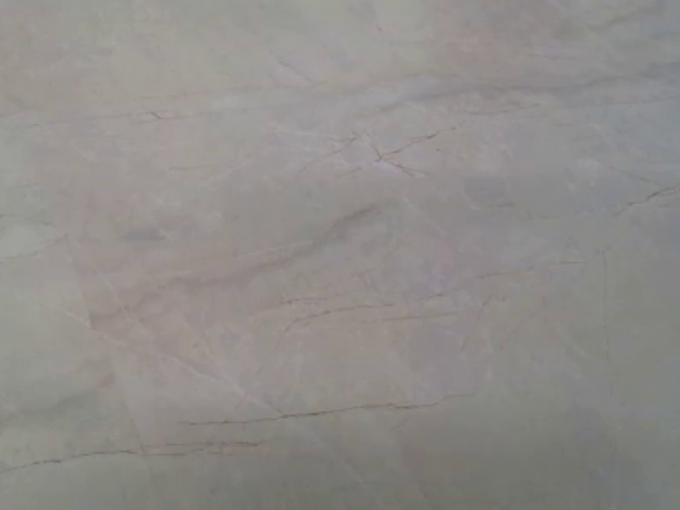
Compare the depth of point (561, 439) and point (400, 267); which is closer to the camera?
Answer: point (561, 439)
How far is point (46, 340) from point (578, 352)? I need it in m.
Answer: 0.147 m
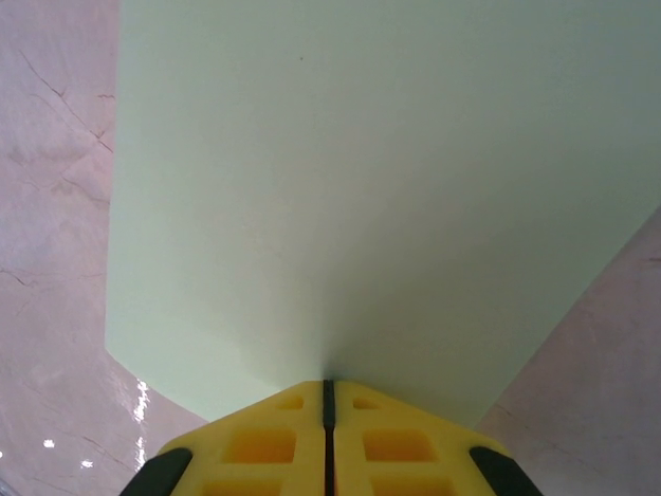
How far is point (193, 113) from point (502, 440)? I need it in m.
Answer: 0.089 m
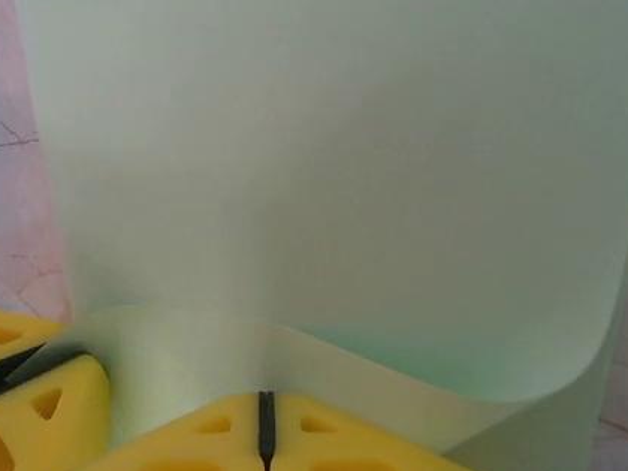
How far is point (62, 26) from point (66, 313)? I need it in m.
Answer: 0.060 m
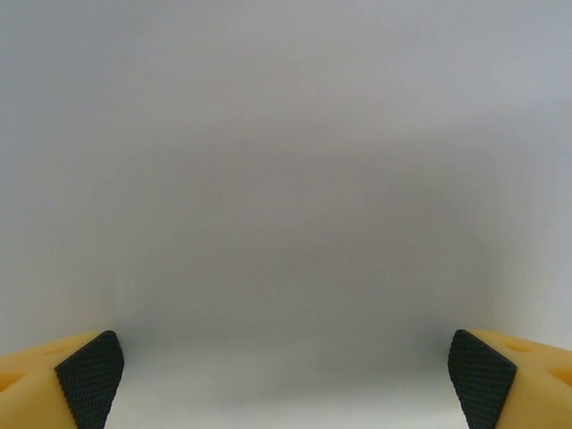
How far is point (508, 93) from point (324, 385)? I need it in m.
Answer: 0.088 m
